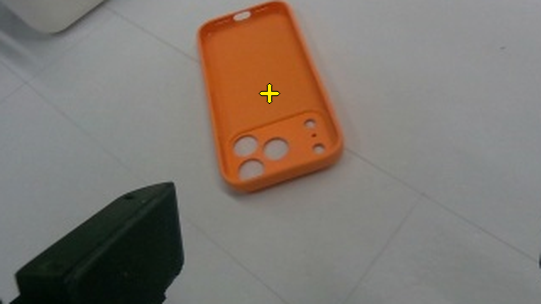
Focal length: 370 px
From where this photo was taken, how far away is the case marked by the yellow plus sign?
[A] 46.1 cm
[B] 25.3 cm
B

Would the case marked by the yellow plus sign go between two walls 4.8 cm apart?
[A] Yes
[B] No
B

